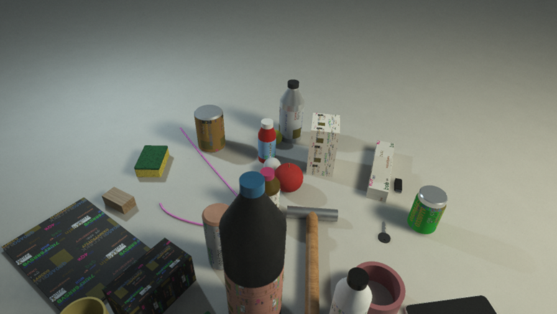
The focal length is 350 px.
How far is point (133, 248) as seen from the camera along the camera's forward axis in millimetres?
690

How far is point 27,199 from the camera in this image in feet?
2.610

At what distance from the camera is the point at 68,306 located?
51.1 centimetres

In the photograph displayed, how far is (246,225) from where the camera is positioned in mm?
417

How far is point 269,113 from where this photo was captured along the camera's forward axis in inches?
43.76

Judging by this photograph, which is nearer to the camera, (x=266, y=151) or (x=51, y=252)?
(x=51, y=252)

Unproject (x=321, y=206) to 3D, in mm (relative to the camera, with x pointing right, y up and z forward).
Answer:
(97, -113, 805)

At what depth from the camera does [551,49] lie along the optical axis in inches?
63.86

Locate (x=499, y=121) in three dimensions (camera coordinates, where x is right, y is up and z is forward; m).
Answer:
(0.701, 0.111, 1.115)

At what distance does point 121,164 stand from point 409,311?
28.90 inches

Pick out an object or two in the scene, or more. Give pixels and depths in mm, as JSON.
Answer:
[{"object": "can", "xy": [210, 128], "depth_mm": 894}, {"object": "bottle", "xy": [291, 113], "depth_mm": 930}, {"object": "box", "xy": [151, 281], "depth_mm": 565}]

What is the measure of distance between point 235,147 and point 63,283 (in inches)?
19.59

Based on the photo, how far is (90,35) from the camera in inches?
62.34

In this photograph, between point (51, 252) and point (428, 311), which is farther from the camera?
point (51, 252)

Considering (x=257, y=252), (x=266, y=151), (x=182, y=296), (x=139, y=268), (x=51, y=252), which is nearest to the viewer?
(x=257, y=252)

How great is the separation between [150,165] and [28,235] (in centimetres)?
27.6

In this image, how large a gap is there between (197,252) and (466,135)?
0.841 m

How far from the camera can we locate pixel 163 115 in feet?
3.559
